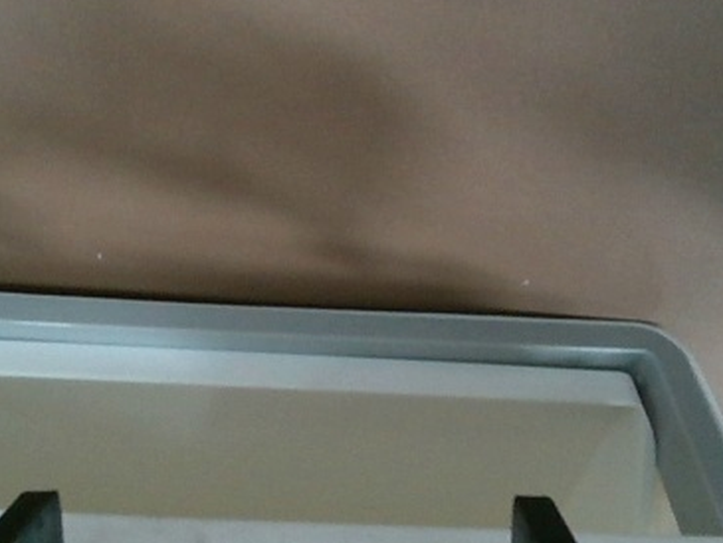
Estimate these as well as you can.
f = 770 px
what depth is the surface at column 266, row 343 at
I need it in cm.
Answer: Its depth is about 22 centimetres.
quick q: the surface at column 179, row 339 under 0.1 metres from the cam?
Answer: No.
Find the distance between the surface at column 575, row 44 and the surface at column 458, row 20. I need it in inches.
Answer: Best guess: 1 inch.
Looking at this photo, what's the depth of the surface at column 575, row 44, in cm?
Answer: Its depth is about 18 centimetres.
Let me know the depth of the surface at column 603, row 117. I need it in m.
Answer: Depth: 0.19 metres.
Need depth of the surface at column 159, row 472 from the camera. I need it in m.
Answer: The camera is 0.25 metres from the surface at column 159, row 472.
